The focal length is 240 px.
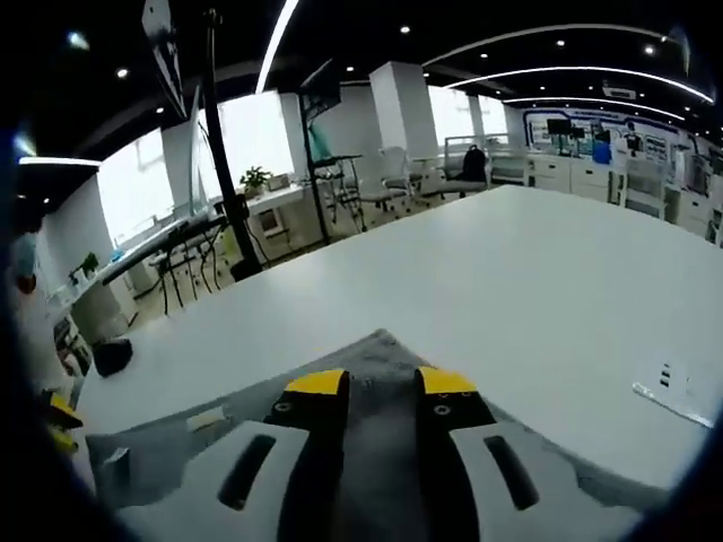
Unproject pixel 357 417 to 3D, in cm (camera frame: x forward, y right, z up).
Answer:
(12.5, -1.0, -9.4)

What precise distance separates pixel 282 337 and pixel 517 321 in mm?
216

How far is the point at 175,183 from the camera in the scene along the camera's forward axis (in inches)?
120.67

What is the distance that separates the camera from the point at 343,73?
11.630 ft

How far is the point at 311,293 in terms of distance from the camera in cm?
28.3

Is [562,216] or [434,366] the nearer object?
[434,366]

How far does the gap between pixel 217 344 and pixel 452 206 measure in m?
0.525

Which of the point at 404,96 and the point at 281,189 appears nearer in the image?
the point at 281,189

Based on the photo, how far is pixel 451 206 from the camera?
1.737ft

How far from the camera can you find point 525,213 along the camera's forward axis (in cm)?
40.9

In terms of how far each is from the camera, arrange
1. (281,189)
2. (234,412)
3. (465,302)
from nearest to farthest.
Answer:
(234,412) < (465,302) < (281,189)

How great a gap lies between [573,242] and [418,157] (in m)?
4.033

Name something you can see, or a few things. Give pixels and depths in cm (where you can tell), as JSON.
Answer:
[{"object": "towel", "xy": [379, 352], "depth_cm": 17.7}, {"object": "mouse", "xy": [111, 356]}, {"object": "small white tag", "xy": [669, 391]}]

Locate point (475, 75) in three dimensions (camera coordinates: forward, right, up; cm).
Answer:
(382.4, 229.7, 429.1)

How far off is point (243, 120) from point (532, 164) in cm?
451.1

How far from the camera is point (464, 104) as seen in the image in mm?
4794

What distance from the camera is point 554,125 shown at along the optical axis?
11.091ft

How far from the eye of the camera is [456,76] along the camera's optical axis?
398.8 centimetres
